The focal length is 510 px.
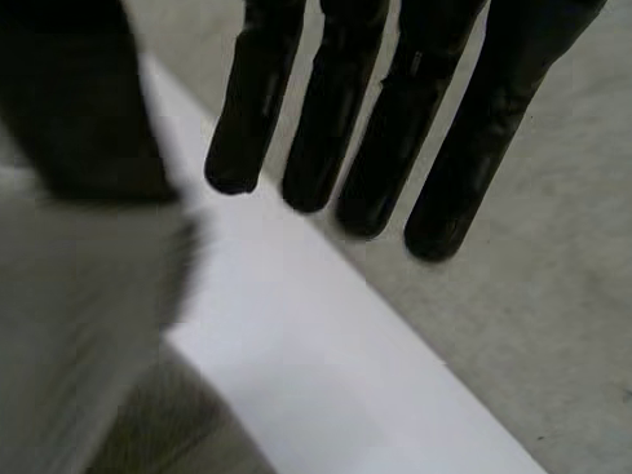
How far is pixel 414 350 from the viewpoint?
524 mm

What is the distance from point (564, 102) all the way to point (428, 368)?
0.276 m

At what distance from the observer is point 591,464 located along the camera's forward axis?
47.4 centimetres

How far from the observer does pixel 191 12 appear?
2.286ft

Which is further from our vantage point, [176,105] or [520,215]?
[176,105]

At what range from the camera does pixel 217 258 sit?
446 mm

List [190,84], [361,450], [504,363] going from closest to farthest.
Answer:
[361,450] < [504,363] < [190,84]

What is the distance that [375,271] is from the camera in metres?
0.575

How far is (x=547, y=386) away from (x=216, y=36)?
569 millimetres

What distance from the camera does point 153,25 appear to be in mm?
739

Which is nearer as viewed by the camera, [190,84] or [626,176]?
[626,176]

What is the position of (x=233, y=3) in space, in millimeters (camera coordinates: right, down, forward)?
(-107, -301, 657)

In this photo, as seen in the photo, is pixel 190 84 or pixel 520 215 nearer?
pixel 520 215

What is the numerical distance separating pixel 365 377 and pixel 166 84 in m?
0.481

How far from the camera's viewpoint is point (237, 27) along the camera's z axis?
2.153 feet

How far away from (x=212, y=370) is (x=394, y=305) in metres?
0.270

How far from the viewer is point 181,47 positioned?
711mm

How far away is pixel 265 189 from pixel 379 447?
33.2 centimetres

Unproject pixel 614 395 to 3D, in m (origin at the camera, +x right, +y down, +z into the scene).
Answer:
(0.263, 0.141, 0.462)

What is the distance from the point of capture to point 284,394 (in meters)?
0.371

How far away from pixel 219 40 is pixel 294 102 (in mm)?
152

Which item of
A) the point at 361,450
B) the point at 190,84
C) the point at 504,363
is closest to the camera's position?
the point at 361,450

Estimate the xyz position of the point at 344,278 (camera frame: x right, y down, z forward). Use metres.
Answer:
(0.030, 0.045, 0.555)
